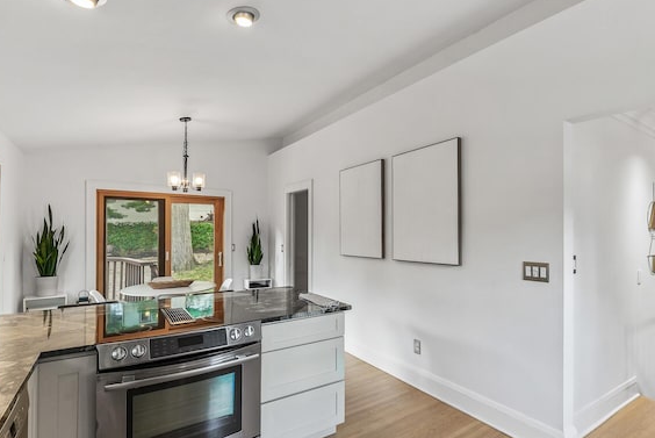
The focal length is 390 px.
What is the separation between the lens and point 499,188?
2635mm

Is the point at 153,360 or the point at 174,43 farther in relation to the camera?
the point at 174,43

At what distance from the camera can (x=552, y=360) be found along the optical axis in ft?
7.59

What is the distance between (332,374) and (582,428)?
1.69 metres

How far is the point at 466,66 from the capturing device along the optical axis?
2.86m

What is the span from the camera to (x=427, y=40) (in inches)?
117

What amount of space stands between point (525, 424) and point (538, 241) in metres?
1.17

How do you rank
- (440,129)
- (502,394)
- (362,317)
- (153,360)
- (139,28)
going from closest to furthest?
(153,360) < (139,28) < (502,394) < (440,129) < (362,317)

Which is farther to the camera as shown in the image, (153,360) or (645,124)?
(645,124)

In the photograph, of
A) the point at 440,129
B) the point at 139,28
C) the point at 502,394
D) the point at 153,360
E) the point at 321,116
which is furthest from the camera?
the point at 321,116

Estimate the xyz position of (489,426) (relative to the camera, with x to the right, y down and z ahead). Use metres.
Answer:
(1.11, 1.42, 2.63)

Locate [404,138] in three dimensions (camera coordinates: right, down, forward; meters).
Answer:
(0.69, -0.71, 3.44)

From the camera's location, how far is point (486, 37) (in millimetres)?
2872

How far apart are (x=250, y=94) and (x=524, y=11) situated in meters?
2.39

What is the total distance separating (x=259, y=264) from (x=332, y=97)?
2.94 m

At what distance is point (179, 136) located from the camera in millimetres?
5260

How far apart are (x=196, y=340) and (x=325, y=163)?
3.07 metres

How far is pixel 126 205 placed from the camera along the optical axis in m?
5.42

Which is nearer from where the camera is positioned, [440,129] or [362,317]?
[440,129]

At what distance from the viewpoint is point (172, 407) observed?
1.84m

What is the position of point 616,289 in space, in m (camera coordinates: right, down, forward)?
(2.21, 0.54, 2.92)

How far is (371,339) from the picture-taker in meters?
3.89

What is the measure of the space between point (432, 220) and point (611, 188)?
1346mm
